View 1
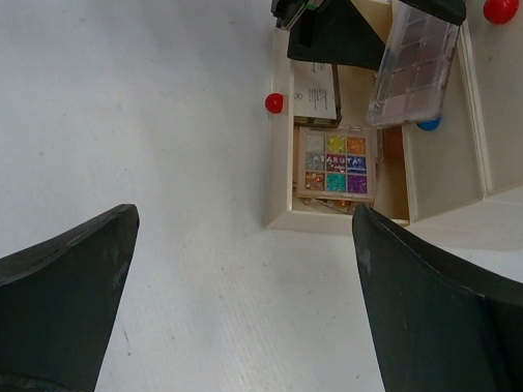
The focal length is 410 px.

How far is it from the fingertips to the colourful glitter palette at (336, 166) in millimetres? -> 236
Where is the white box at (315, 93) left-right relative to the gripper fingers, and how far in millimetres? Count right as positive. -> +56
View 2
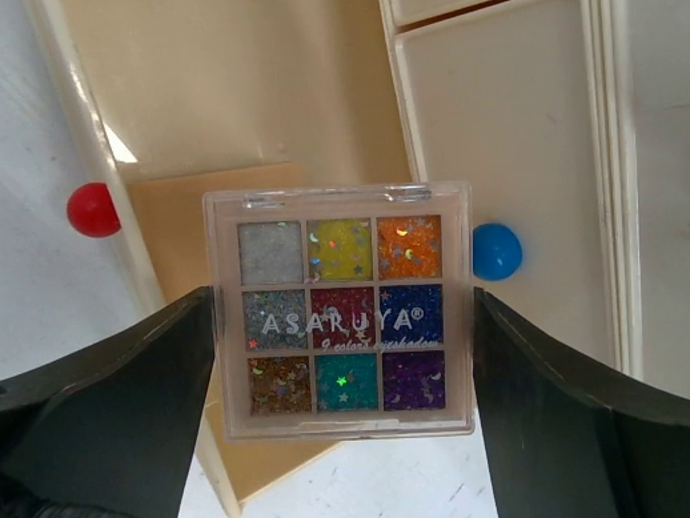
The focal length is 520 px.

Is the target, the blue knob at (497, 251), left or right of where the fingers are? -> right
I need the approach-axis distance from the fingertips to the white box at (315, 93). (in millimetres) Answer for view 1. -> 219
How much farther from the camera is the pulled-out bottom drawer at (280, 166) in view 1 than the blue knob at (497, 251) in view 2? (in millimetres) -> 180
